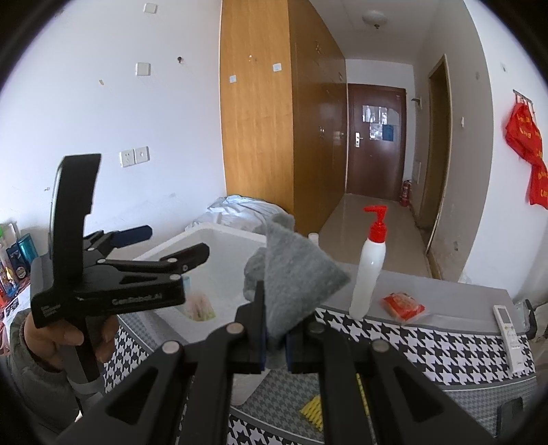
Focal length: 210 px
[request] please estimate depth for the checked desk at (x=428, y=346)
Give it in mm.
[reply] 245
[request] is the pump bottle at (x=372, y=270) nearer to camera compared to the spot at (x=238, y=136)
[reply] Yes.
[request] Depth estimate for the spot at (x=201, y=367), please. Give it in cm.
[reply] 5.3
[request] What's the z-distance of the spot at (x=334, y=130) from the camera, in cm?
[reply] 230.5
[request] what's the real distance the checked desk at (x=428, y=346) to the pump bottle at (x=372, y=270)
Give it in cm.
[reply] 18.4
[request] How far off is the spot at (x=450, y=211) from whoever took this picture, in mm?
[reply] 1290
